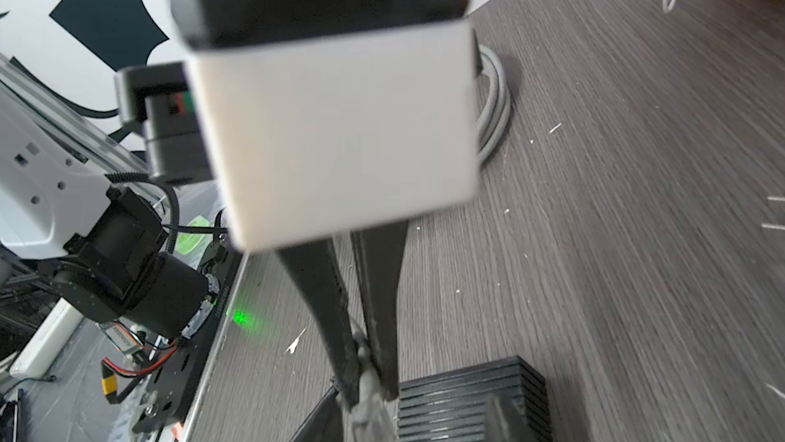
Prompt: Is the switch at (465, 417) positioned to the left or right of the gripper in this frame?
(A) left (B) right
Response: (B) right

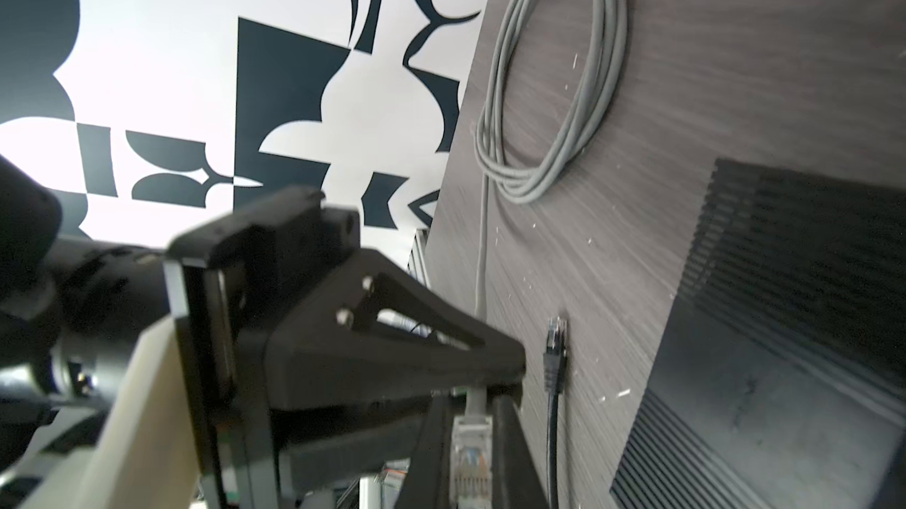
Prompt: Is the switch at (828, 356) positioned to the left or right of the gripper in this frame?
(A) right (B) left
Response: (A) right

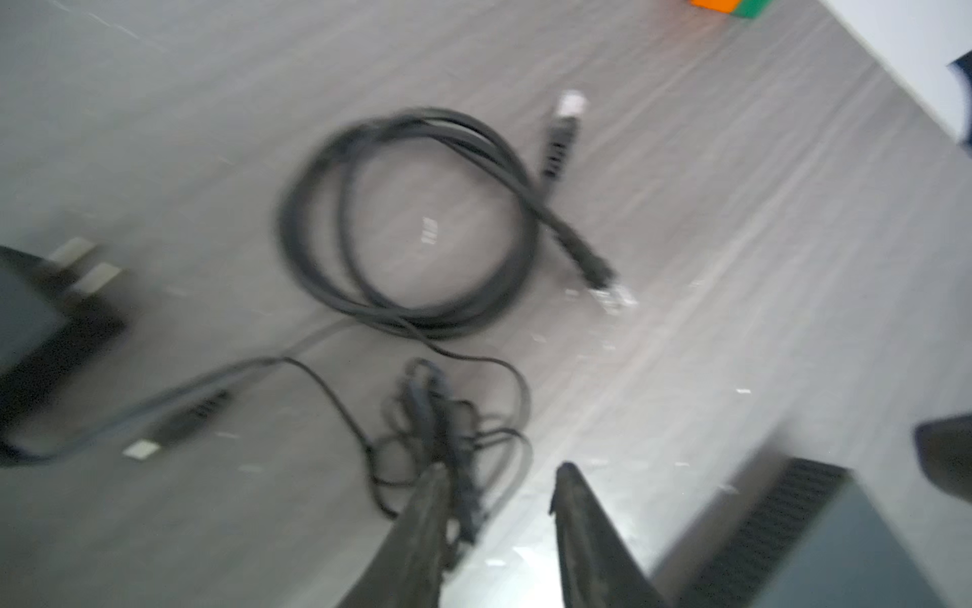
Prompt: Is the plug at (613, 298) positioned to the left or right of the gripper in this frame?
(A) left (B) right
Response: (B) right

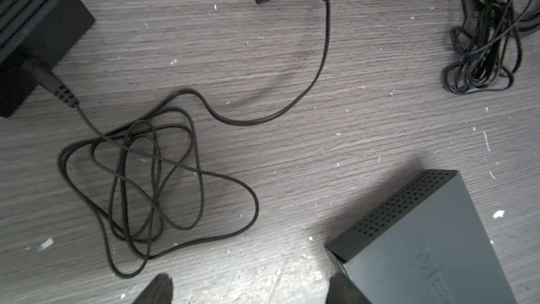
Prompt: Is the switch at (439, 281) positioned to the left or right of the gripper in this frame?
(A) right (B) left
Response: (A) right

